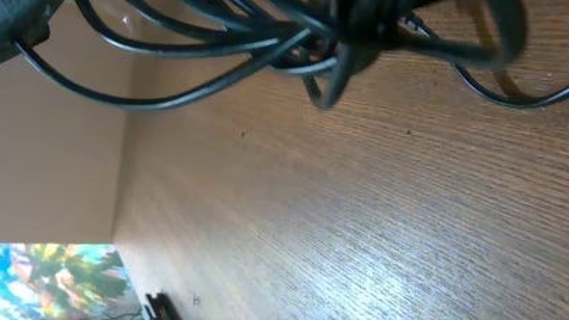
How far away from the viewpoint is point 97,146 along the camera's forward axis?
2.719 ft

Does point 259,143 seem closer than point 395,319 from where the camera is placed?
No

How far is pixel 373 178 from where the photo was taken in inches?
9.63

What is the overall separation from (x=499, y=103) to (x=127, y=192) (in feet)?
2.33

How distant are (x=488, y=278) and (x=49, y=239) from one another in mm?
818

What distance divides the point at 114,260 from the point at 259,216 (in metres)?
2.43

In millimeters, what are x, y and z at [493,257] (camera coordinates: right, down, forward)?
(84, 39, 175)

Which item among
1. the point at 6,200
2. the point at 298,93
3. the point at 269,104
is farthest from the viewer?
the point at 6,200

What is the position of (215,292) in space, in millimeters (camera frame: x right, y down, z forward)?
(-62, 121, 415)

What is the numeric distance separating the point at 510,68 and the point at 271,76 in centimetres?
21.1

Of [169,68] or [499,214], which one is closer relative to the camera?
[499,214]

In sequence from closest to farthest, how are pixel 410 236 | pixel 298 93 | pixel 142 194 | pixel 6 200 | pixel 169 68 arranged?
pixel 410 236 < pixel 298 93 < pixel 169 68 < pixel 142 194 < pixel 6 200

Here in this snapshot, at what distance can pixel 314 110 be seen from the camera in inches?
11.94

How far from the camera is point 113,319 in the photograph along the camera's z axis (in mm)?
2493

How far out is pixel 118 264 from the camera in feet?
8.39

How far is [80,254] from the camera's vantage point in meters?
2.47

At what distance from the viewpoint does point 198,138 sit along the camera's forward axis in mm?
494

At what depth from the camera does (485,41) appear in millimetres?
190

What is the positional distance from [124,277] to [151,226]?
2.14 m

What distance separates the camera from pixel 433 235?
0.20 meters

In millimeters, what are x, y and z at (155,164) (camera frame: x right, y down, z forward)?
(-176, 7, 642)

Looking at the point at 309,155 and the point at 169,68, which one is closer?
the point at 309,155

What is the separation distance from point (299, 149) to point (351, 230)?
0.08 m
